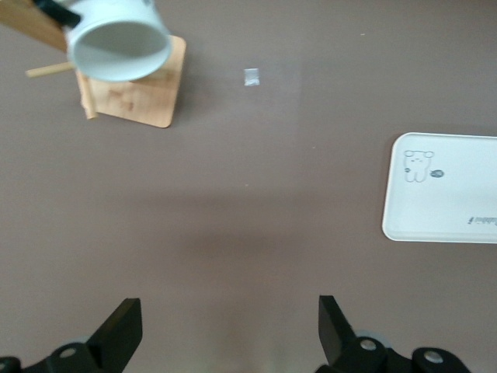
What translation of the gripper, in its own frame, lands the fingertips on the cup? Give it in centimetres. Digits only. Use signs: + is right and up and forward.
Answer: -11.3, +20.5, +13.7
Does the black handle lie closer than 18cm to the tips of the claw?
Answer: nope
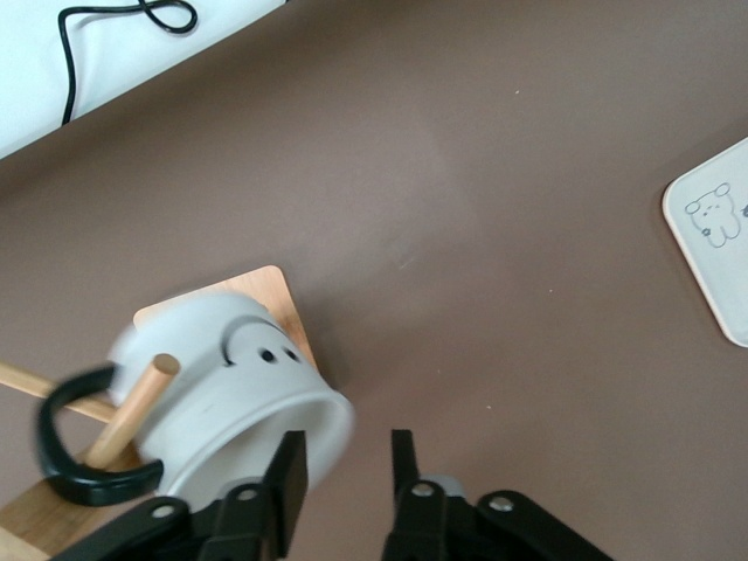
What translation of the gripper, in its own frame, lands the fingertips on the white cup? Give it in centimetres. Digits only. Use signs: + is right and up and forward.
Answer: -4.1, +2.1, +1.3
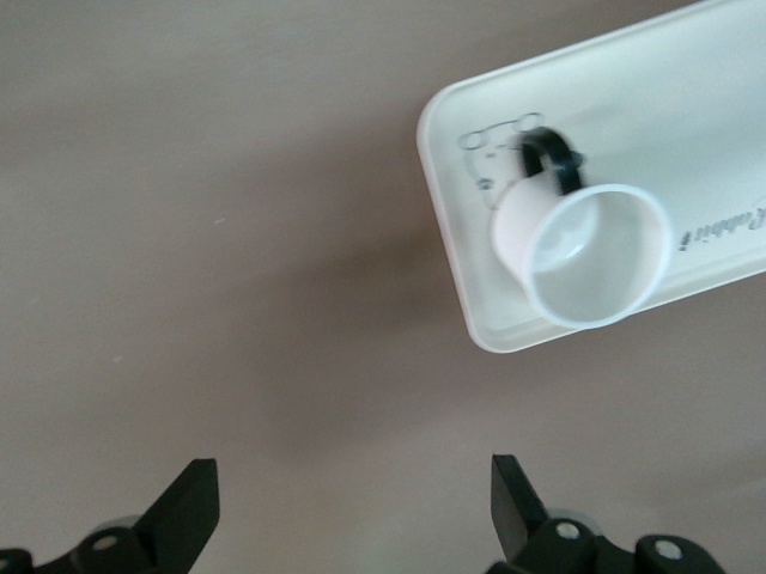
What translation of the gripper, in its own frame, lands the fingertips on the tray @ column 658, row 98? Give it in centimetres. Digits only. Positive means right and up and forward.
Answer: +20.7, +18.7, +18.6
